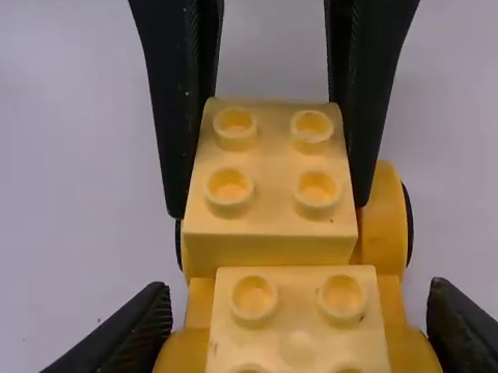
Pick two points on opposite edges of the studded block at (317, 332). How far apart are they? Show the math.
Physical span: about 3.0 cm
Endpoints: (210, 332), (384, 332)
Span in pixels = 384 - 210 = 174 px
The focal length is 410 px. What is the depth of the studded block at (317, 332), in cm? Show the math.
Depth = focal length * physical span / span in pixels = 410 * 3.0 / 174 = 7.1 cm
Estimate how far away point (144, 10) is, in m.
0.074
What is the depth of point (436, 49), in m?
0.193
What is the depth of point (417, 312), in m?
0.075
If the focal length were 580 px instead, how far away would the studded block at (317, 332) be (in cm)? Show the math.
Depth = focal length * physical span / span in pixels = 580 * 3.0 / 174 = 10.0 cm
